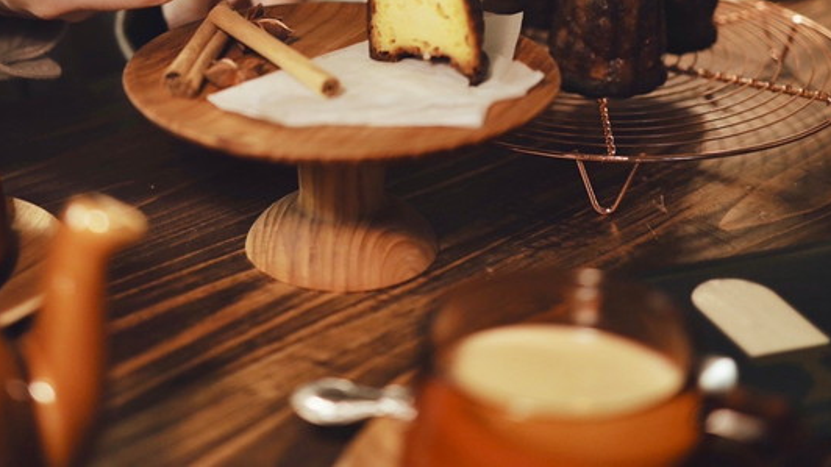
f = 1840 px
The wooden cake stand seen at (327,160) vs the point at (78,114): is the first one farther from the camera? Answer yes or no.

No

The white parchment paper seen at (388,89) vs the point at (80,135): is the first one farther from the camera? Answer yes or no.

No

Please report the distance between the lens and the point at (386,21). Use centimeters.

Somewhere near 87.7 cm.

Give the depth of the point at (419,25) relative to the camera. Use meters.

Estimated at 0.869 m.

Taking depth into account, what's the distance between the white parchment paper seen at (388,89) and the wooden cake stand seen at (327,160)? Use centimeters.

Close to 7.7 cm.

